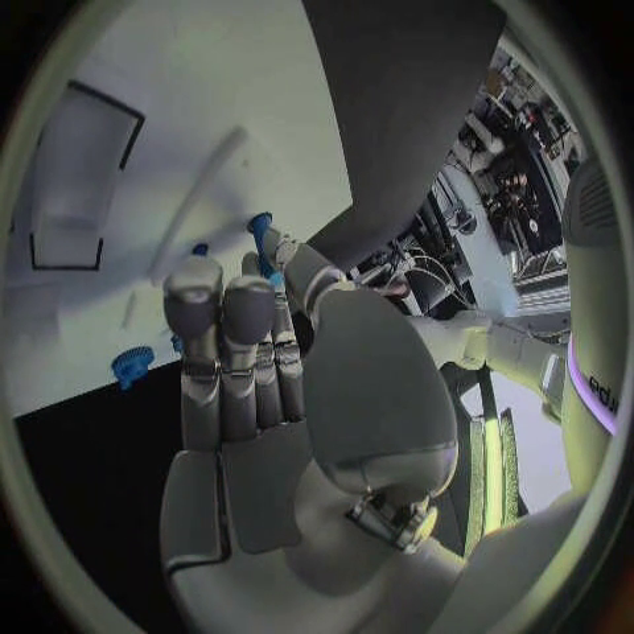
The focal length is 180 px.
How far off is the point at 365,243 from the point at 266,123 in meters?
0.383

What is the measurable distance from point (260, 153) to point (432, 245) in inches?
23.60

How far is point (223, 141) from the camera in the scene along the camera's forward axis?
6.8 centimetres

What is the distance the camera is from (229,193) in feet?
0.317

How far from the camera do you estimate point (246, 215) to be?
12.2 centimetres

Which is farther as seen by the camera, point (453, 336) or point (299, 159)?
point (453, 336)

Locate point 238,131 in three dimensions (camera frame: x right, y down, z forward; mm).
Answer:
(-38, -77, 68)

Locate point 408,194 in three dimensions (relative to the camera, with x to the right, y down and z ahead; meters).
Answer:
(0.185, -0.187, 0.283)

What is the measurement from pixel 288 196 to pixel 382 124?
0.097 metres

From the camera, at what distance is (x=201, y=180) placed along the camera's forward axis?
7.6cm

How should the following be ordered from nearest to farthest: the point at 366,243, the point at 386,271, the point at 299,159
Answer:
the point at 299,159 < the point at 366,243 < the point at 386,271

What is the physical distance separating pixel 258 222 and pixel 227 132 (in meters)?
0.062

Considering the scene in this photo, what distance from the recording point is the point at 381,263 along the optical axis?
1.507 metres

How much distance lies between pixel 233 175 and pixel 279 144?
0.032 metres

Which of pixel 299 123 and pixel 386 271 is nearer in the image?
pixel 299 123

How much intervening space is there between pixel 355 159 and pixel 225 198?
0.392 feet

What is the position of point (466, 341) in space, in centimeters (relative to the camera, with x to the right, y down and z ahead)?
(36.6, 4.8, 32.8)

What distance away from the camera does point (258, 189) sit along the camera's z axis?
11.0 cm

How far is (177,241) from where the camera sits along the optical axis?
0.094 m

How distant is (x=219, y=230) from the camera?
0.116 m

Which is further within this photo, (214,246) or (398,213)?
(398,213)

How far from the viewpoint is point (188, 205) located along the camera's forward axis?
0.082 meters

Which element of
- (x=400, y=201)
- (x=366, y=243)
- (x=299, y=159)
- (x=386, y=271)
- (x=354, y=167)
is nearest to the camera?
(x=299, y=159)
